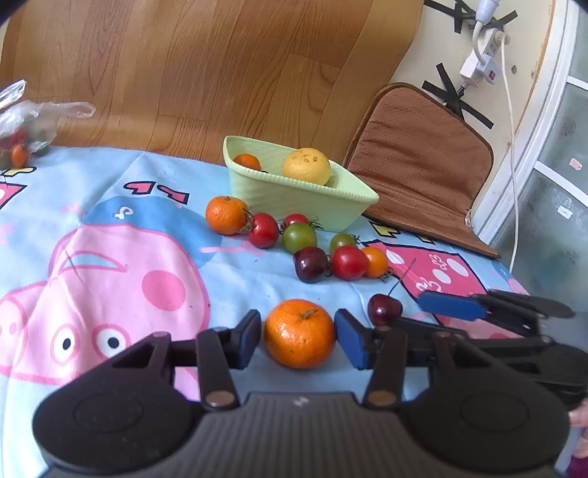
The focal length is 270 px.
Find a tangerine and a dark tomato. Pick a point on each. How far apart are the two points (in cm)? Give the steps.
Tangerine: at (298, 327), depth ≈ 13.7 cm
Dark tomato: at (350, 263), depth ≈ 22.4 cm
Offset in the image plane ≈ 5.1 cm
Depth offset = 22.4 - 13.7 = 8.7 cm
Total distance = sqrt(offset in the image plane^2 + depth offset^2) = sqrt(5.1^2 + 8.7^2) = 10.1 cm
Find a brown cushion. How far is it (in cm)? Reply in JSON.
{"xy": [427, 165], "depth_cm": 49.0}
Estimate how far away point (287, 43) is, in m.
0.318
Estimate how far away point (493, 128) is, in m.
0.479
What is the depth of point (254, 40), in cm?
30.7
